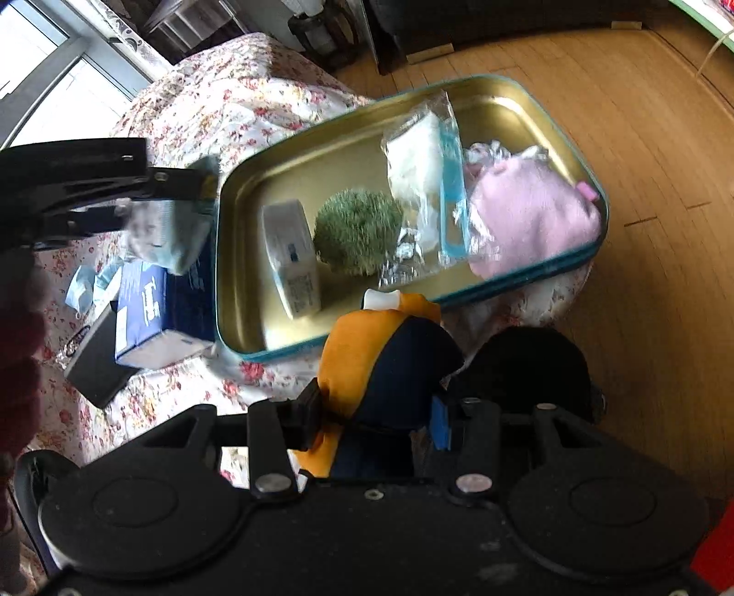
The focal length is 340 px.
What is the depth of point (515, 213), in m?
0.187
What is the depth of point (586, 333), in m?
0.537
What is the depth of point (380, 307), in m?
0.132
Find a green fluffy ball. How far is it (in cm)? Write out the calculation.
Location: (358, 224)
Opposite edges: (351, 274), (362, 190)
Span in the image = sqrt((362 - 351)^2 + (274 - 190)^2) = 85 px
Physical span: about 6.0 cm
Distance = focal length * physical span / span in the image = 340 * 6.0 / 85 = 24.0 cm
